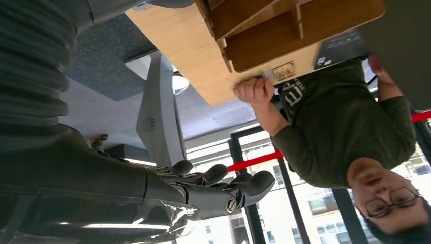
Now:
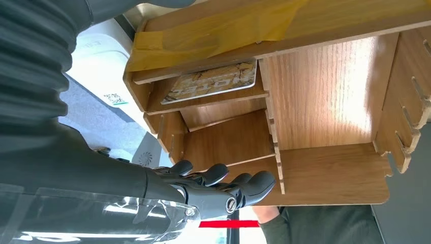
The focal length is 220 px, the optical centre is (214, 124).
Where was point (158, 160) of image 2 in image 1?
[162, 122]
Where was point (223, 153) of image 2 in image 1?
[251, 12]
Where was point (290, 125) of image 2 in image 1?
out of view
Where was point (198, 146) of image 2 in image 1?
[227, 19]
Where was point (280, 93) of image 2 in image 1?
out of view
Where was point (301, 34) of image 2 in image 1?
out of view
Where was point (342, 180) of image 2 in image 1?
[347, 15]
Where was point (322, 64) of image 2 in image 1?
out of view
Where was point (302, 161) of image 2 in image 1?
[312, 15]
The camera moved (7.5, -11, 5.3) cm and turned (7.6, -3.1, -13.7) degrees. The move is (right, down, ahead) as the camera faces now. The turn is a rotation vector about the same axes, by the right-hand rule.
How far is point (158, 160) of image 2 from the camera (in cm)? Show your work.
Same point in image 1: (162, 122)
Lens distortion: small
Corrected for the turn = (162, 122) rotated by (-7.6, 3.1, 13.7) degrees = (173, 140)
Parallax in y = 140 - 160 = -20 px
Pixels from centre = 140 - 124 = 16 px
Depth = (focal length * move down - pixels from centre * move ahead) / parallax = (220 * (-11) - 16 * 5.3) / (-20) = (-2420 - 84.8) / (-20) = -2504.8 / (-20) = 125.2 cm
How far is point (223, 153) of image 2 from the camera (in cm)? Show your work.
Same point in image 1: (251, 12)
Lens distortion: small
Corrected for the turn = (251, 12) rotated by (-7.6, 3.1, 13.7) degrees = (282, 58)
Parallax in y = 58 - 153 = -95 px
Pixels from centre = 58 - 124 = -66 px
Depth = (focal length * move down - pixels from centre * move ahead) / parallax = (220 * (-11) - (-66) * 5.3) / (-95) = (-2420 - (-349.8)) / (-95) = -2070.2 / (-95) = 21.8 cm
